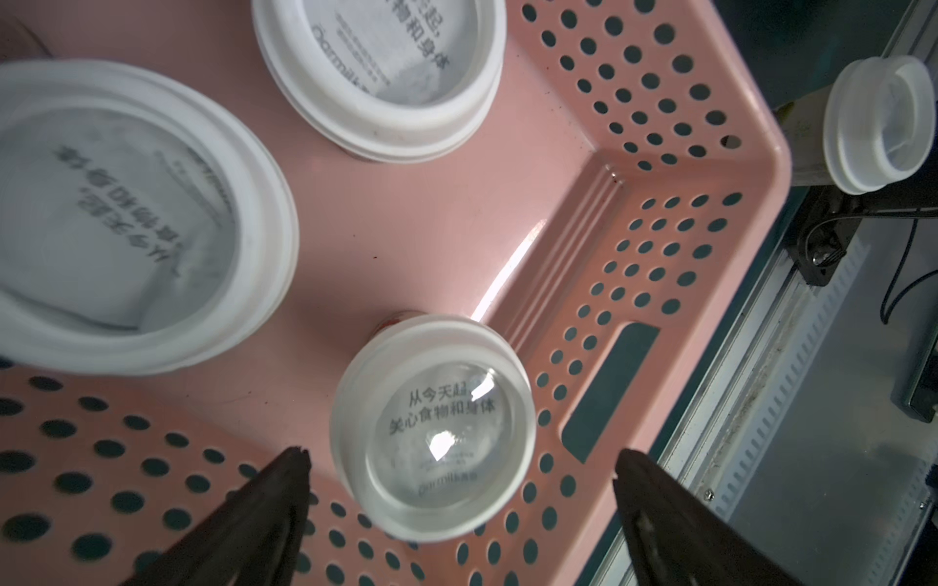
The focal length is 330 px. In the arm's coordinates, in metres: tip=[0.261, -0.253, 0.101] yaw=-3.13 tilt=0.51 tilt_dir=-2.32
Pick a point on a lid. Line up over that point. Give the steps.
Lid: at (431, 430)
Where the gripper would land: (446, 437)
Gap right in the image ≈ -0.006 m
Gap up in the image ≈ 0.004 m
Image right, in the arm's axes = (cos(yaw), sin(yaw)) = (cos(-3.13), sin(-3.13)) = (-1.000, -0.012)
Image up, in the arm's axes = (-sin(yaw), cos(yaw)) = (0.012, -1.000)
Move = gap right × image right + gap up × image up = -0.006 × (-1.000, -0.012) + 0.004 × (0.012, -1.000) = (0.006, -0.004) m
Goal = tip + move = (0.261, -0.253) + (0.006, -0.004) = (0.267, -0.257) m
Length of the move = √(0.006² + (-0.004)²) = 0.007 m
Lined up already (within 0.02 m)? 0.007 < 0.02, so yes
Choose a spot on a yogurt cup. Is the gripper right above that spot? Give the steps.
Yogurt cup: at (151, 230)
Where the gripper would land: (446, 437)
Gap right in the image ≈ -0.075 m
Gap up in the image ≈ 0.065 m
Image right, in the arm's axes = (cos(yaw), sin(yaw)) = (cos(-3.13), sin(-3.13)) = (-1.000, -0.012)
Image up, in the arm's axes = (-sin(yaw), cos(yaw)) = (0.012, -1.000)
Move = gap right × image right + gap up × image up = -0.075 × (-1.000, -0.012) + 0.065 × (0.012, -1.000) = (0.076, -0.064) m
Goal = tip + move = (0.261, -0.253) + (0.076, -0.064) = (0.337, -0.317) m
Length of the move = √(0.076² + (-0.064)²) = 0.099 m
Lined up (within 0.02 m)? 0.099 ≥ 0.02, so no
